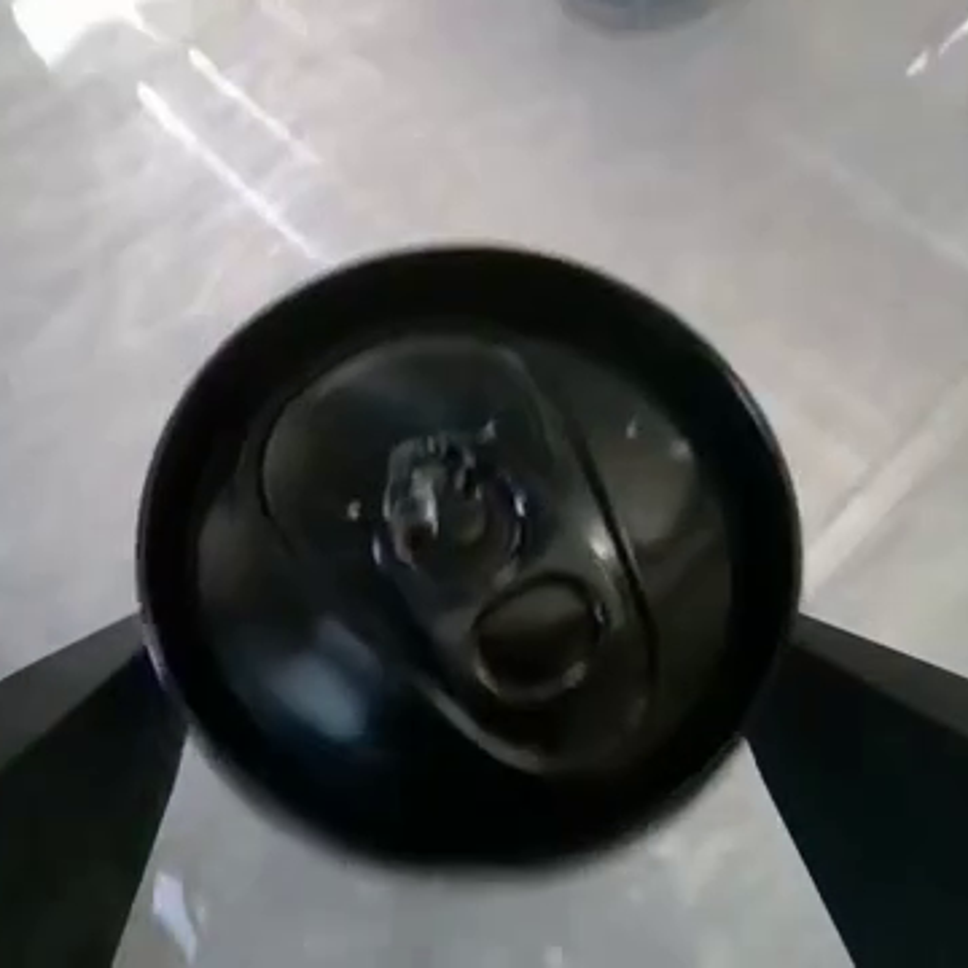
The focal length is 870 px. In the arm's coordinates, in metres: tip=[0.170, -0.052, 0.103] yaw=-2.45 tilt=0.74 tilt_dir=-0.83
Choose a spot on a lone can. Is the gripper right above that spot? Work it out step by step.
Lone can: at (471, 552)
Spot straight below the gripper: (476, 643)
Gap right in the picture ≈ 0.000 m
Gap up in the picture ≈ 0.004 m
Picture right, in the arm's axes = (cos(yaw), sin(yaw)) = (cos(-2.45), sin(-2.45)) = (-0.770, -0.638)
Picture up, in the arm's axes = (-sin(yaw), cos(yaw)) = (0.638, -0.770)
Move = gap right × picture right + gap up × picture up = 0.000 × (-0.770, -0.638) + 0.004 × (0.638, -0.770) = (0.003, -0.003) m
Goal = tip + move = (0.170, -0.052) + (0.003, -0.003) = (0.173, -0.055) m
Length of the move = √(0.003² + (-0.003)²) = 0.004 m
Lined up (within 0.02 m)? 0.004 < 0.02, so yes
